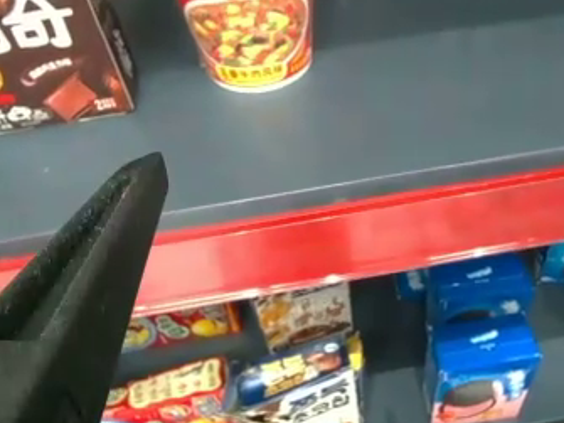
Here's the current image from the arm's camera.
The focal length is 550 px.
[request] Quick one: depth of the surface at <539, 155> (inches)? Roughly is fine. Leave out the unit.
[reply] 10
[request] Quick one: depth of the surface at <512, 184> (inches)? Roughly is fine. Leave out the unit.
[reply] 10
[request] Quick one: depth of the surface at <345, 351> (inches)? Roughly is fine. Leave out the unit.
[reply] 20
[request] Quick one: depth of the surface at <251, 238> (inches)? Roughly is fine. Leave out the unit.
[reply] 10
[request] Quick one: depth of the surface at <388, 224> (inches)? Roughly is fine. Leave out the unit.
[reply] 10
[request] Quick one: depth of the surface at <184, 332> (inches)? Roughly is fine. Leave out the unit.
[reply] 24
